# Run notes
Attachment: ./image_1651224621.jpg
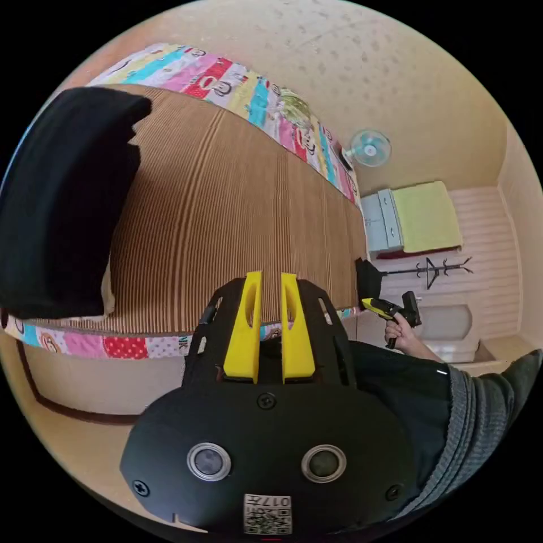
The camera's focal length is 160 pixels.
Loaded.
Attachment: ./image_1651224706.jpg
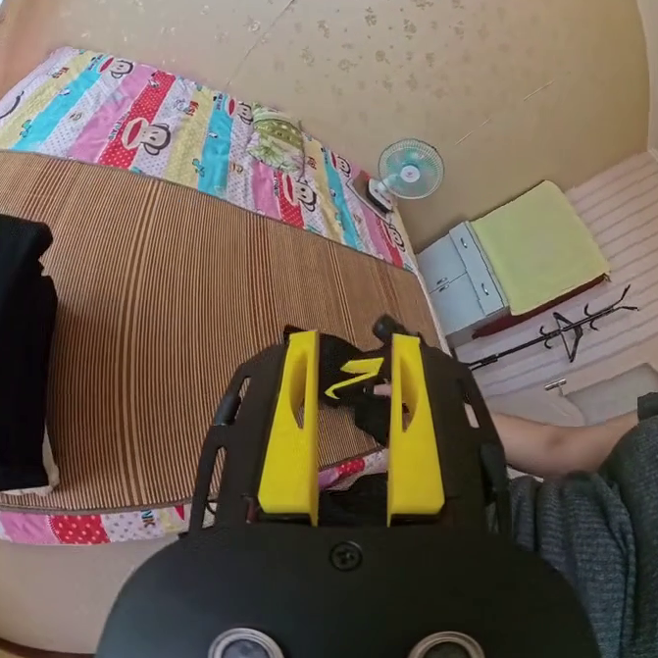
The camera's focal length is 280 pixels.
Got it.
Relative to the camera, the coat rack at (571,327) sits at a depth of 67.5 inches.
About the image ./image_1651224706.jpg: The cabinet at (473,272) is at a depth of 81.6 inches.
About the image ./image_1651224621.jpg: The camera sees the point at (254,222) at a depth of 19.8 inches.
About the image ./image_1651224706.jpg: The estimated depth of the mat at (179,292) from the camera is 23.2 inches.
